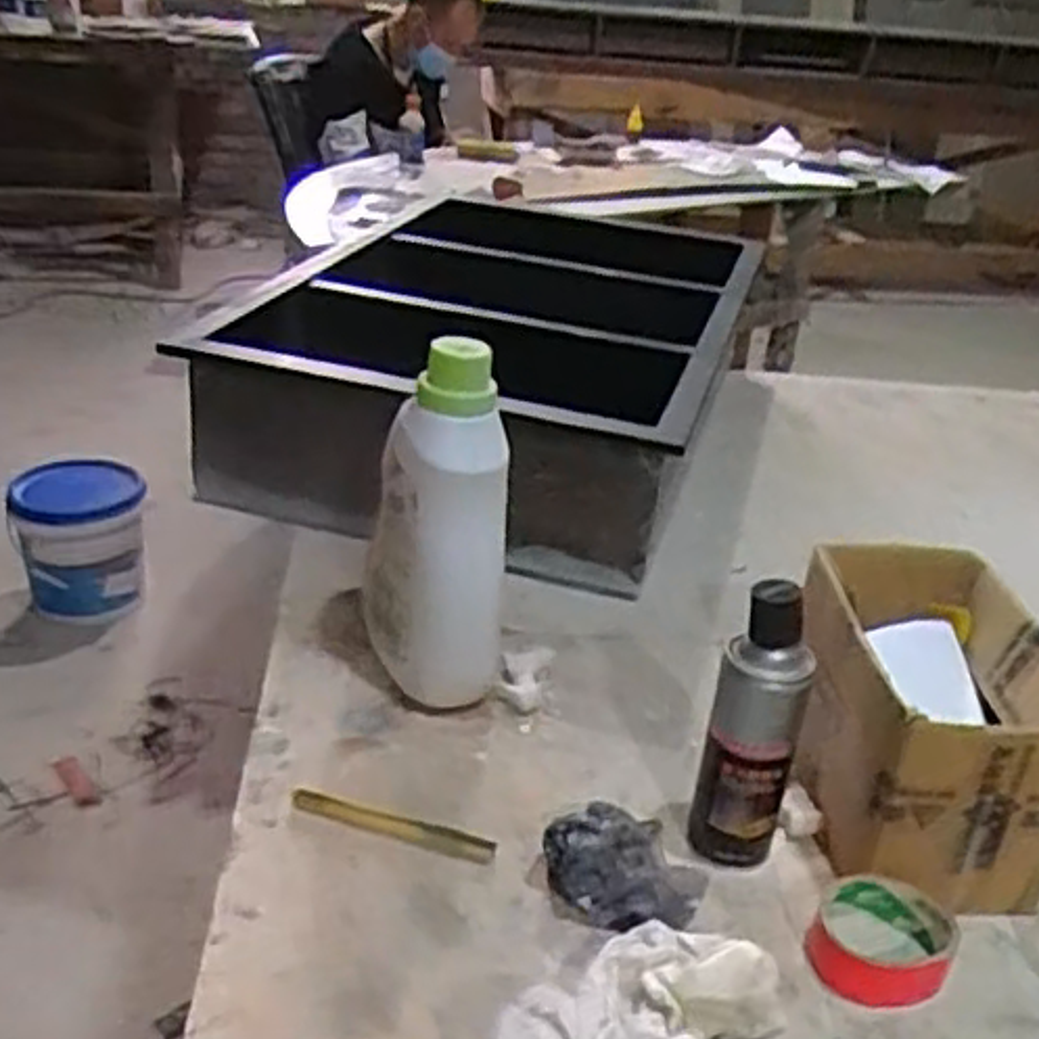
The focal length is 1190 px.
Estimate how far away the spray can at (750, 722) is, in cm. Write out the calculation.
Endpoints: (785, 579), (726, 865)
True size ≈ 19.3 cm
Size in the image = √((785 - 726)² + (865 - 579)²) = 292 px
Distance = focal length · true size / size in the image = 1190 · 19.3 / 292 = 78.7 cm
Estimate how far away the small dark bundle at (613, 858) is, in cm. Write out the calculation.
Endpoints: (546, 879), (706, 879)
True size ≈ 10.7 cm
Size in the image = 706 - 546 = 160 px
Distance = focal length · true size / size in the image = 1190 · 10.7 / 160 = 79.6 cm
